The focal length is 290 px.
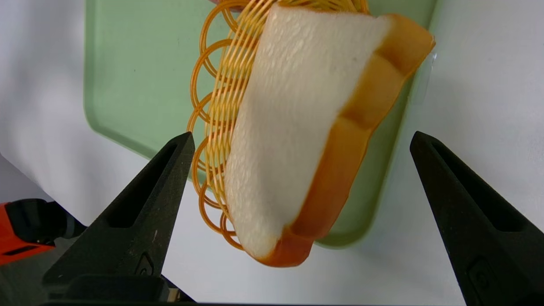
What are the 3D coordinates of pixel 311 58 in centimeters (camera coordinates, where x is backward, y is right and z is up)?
(-12.4, 1.7, 4.1)

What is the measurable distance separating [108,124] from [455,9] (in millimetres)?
376

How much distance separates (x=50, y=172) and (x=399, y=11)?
0.572 metres

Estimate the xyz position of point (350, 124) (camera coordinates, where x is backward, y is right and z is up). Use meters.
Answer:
(-0.108, 0.030, 0.011)

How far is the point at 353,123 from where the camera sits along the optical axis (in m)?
0.108

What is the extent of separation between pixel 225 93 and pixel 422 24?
129 millimetres

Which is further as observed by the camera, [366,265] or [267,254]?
[366,265]

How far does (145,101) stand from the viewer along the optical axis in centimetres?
31.5

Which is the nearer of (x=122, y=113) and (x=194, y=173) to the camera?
(x=194, y=173)

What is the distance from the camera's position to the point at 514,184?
0.148 meters

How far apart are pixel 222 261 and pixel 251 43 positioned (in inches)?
8.02

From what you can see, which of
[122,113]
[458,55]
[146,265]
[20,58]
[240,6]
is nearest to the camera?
[146,265]

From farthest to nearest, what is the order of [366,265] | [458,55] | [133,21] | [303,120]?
[133,21] → [366,265] → [458,55] → [303,120]

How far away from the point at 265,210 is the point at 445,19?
14.6cm

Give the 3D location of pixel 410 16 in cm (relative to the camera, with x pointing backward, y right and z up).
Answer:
(-16.5, 8.1, 8.0)

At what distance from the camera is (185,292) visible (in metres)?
0.318

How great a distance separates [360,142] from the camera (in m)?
0.113

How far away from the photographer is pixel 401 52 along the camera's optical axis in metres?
0.095

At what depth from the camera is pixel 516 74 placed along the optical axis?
0.143m

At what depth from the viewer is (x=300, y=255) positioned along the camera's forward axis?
0.137 meters

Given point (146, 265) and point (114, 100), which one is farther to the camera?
point (114, 100)

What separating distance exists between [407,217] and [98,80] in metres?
0.383

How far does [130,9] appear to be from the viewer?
1.022ft
